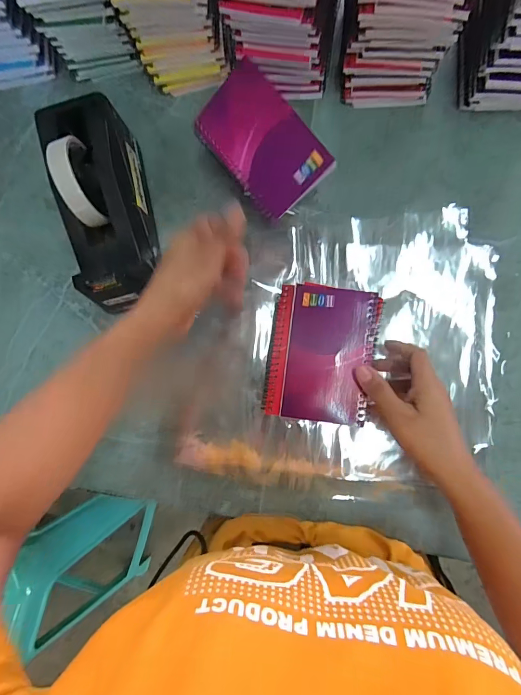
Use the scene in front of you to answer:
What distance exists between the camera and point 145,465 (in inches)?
17.19

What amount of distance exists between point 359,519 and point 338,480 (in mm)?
44

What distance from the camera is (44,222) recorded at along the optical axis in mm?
478

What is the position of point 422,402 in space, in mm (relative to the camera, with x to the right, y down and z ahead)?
(137, 46, 324)

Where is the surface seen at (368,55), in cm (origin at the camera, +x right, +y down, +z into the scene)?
(11.3, -30.5, 39.9)

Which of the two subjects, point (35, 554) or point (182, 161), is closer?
point (182, 161)

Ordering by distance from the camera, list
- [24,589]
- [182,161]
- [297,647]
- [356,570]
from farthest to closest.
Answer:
[24,589], [182,161], [356,570], [297,647]

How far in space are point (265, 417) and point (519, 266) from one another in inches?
12.27

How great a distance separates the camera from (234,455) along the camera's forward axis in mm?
425

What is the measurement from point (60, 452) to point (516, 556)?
34.4 centimetres

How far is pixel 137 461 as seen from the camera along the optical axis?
1.432 ft

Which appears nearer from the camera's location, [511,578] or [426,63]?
[511,578]

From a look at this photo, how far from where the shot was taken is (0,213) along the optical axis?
0.483 meters

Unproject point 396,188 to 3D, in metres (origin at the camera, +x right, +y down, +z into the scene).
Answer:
(0.152, -0.178, 0.429)

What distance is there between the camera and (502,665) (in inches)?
7.50

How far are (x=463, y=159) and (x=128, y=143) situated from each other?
1.230 ft

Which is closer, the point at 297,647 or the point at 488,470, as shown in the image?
the point at 297,647

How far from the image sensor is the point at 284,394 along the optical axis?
1.214 feet

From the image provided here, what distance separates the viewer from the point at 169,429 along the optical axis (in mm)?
439

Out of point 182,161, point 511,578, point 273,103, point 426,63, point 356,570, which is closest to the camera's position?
point 356,570

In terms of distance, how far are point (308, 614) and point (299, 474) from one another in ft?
0.701

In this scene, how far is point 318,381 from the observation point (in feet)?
1.220

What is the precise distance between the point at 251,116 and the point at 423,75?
20.3 centimetres
